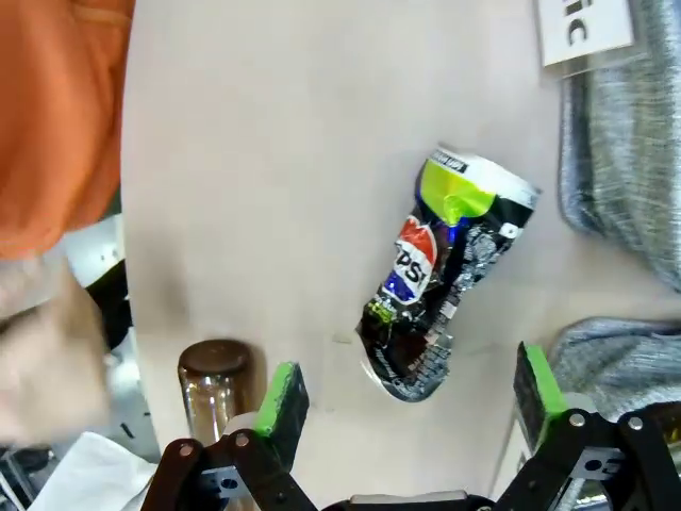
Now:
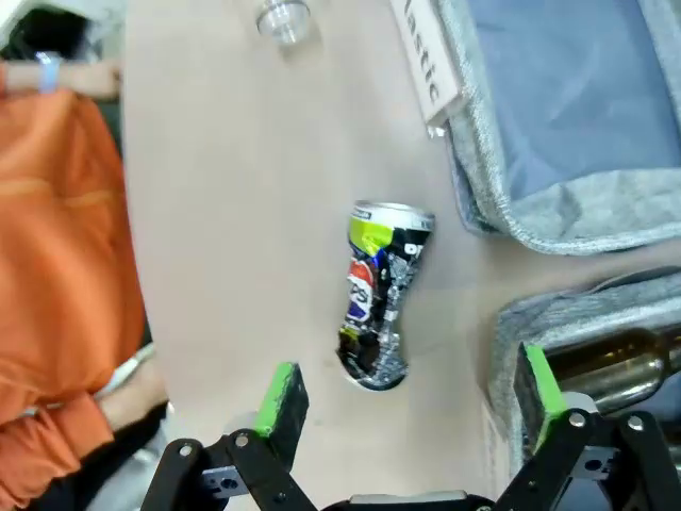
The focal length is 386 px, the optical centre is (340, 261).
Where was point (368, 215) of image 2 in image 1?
[462, 167]
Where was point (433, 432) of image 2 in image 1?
[447, 446]
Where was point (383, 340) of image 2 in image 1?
[433, 340]
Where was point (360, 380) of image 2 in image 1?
[387, 383]
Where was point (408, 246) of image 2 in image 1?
[507, 226]
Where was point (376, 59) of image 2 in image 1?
out of view
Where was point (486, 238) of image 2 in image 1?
[584, 236]
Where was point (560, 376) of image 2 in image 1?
hidden
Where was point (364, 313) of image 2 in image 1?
[412, 296]
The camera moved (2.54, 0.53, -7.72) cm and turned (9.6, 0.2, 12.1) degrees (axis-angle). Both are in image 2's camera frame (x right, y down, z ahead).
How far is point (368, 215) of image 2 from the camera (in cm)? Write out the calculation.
Match in image 1: (462, 167)
Lens distortion: small
Without the rotation = (462, 167) rotated by (-9.6, -0.2, -12.1) degrees = (442, 211)
Shift in x = 442 - 368 = 74 px
Pixels from centre = 442 - 340 = 102 px
Depth = (focal length * move right - pixels from centre * move ahead) / shift = (386 * 2.54 - 102 * (-7.72)) / 74 = (980.44 - (-787.44)) / 74 = 1767.88 / 74 = 23.9 cm
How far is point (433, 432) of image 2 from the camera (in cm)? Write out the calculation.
Match in image 1: (447, 446)
Lens distortion: too large to triangulate
Depth by eye: about 29.3 cm
